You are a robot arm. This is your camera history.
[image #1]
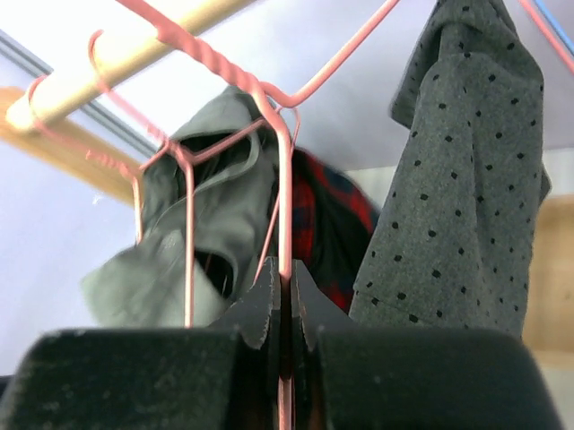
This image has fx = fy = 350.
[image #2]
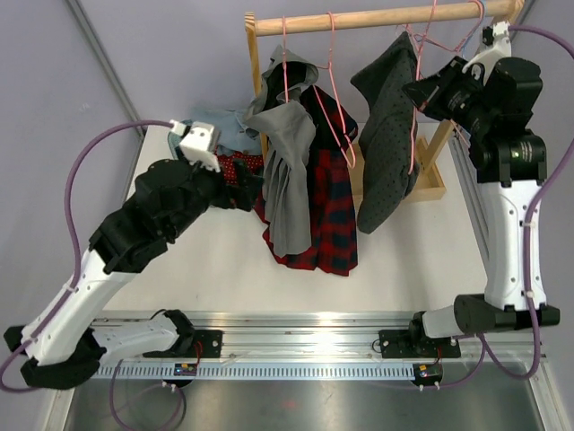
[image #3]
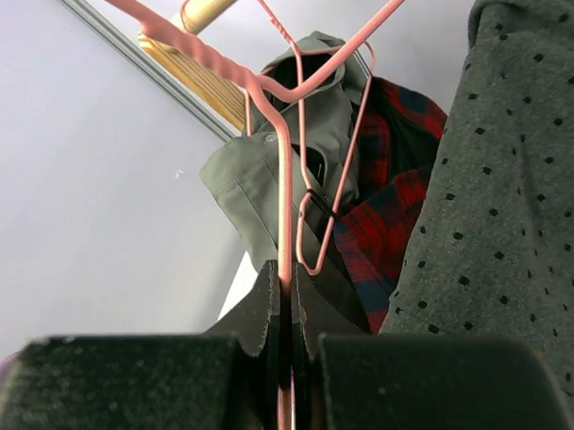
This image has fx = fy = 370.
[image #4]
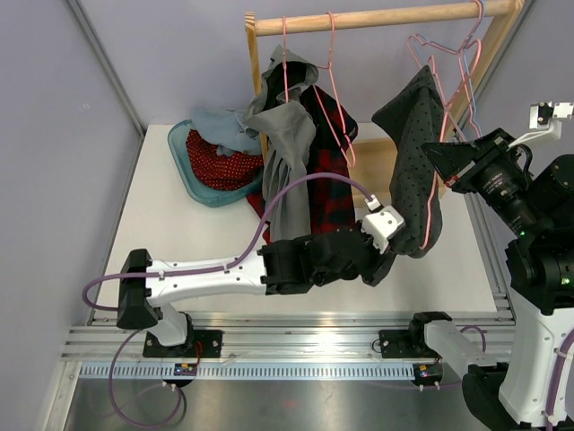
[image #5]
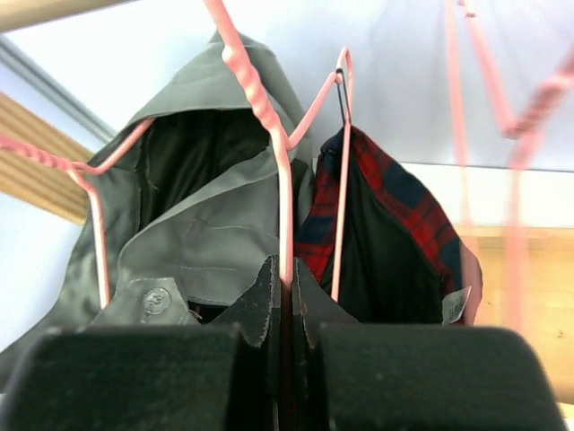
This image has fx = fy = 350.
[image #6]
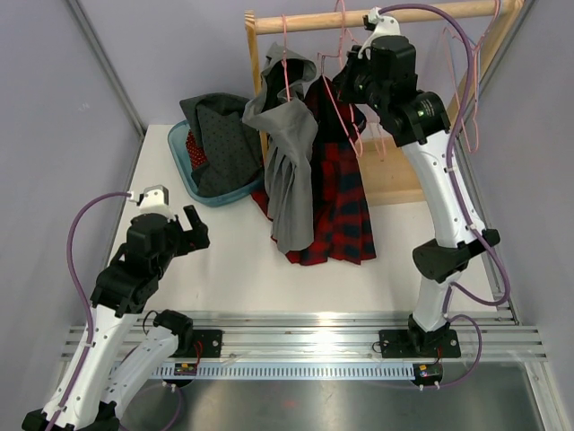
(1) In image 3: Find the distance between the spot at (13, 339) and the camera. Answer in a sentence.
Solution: From where the picture was taken, the spot at (13, 339) is about 72.6cm away.
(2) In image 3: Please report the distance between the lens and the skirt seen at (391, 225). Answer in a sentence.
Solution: Measured from the camera, the skirt seen at (391, 225) is 39.5cm away.
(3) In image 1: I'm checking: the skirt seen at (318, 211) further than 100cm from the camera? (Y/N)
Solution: N
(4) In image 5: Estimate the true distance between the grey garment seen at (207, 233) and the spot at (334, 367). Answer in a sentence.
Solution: The direct distance between the grey garment seen at (207, 233) and the spot at (334, 367) works out to 23.8cm.
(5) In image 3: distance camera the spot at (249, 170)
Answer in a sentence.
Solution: The spot at (249, 170) lies at roughly 40.7cm from the camera.
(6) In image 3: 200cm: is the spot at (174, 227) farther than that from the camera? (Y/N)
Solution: N
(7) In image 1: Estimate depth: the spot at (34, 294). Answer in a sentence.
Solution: The spot at (34, 294) appears at a camera distance of 75.4cm.
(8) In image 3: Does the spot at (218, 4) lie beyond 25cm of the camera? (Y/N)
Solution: Y
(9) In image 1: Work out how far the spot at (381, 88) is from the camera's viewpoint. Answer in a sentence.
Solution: The camera sees the spot at (381, 88) at a depth of 57.2cm.
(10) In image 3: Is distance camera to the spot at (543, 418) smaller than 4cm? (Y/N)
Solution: Y
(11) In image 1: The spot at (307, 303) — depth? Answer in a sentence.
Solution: Seen from the camera, the spot at (307, 303) lies at a depth of 9.3cm.
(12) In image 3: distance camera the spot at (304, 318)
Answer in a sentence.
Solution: In camera coordinates, the spot at (304, 318) has a depth of 8.6cm.
